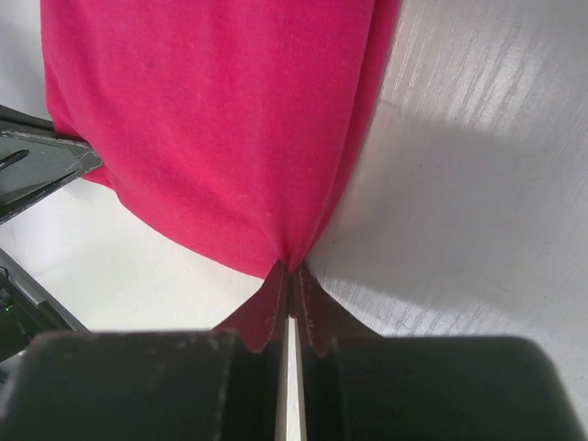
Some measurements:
Behind the spot at (508, 52), at a greater camera distance, sits the spot at (139, 108), by 71 mm.
The distance of the spot at (157, 277) from the cloth at (221, 129) is about 126 mm.
The cloth at (221, 129) has a depth from the camera of 140 mm.
Seen from the camera, the spot at (517, 62) lies at a depth of 88 mm.
Between the spot at (512, 287) and the spot at (205, 177), the one closer to the camera is the spot at (512, 287).
In this image, the depth of the spot at (288, 155) is roughly 127 mm.
The spot at (508, 52) lies at a distance from the spot at (205, 177) of about 115 mm.
